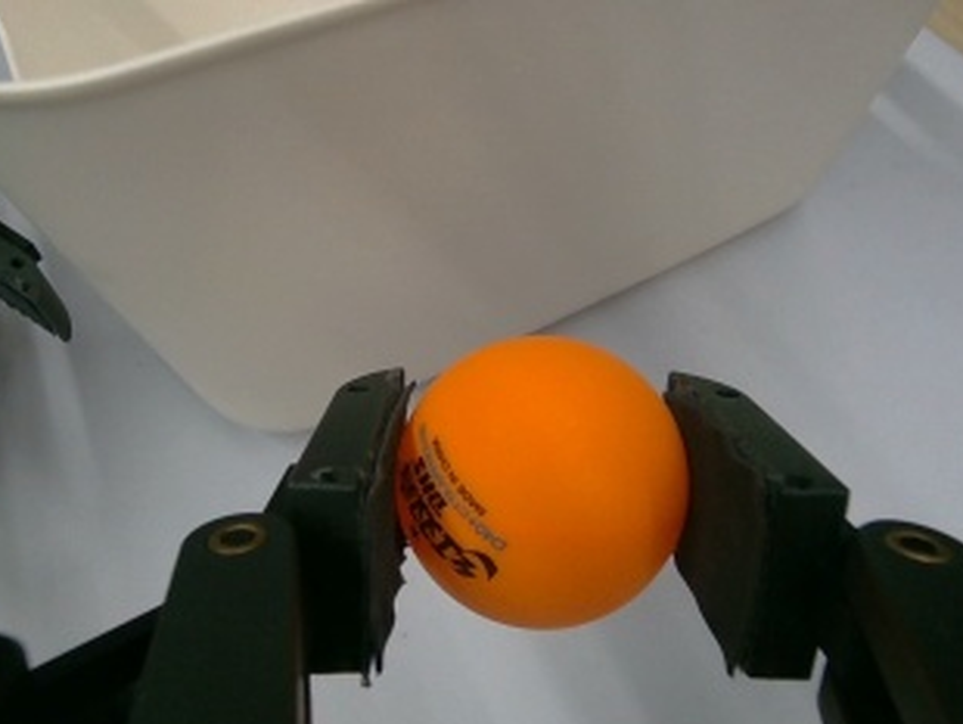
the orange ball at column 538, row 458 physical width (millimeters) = 37
